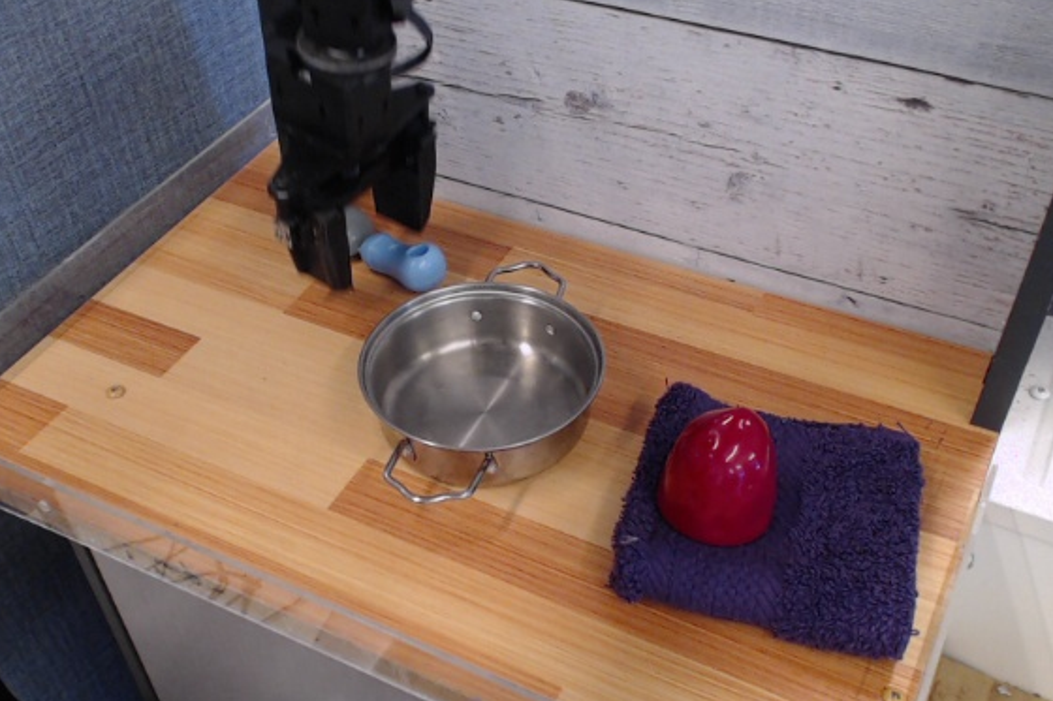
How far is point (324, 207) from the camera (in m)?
0.483
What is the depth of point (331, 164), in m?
0.479
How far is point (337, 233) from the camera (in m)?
0.494
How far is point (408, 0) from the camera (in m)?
0.457
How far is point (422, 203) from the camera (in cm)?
54.4
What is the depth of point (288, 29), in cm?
46.8
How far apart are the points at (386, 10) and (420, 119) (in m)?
0.078
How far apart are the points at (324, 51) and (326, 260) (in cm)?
8.9
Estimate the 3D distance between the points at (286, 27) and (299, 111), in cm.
3.5
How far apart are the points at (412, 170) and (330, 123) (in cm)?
6.0
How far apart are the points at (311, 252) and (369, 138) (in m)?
0.061
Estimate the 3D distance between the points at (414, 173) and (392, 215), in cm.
3.5
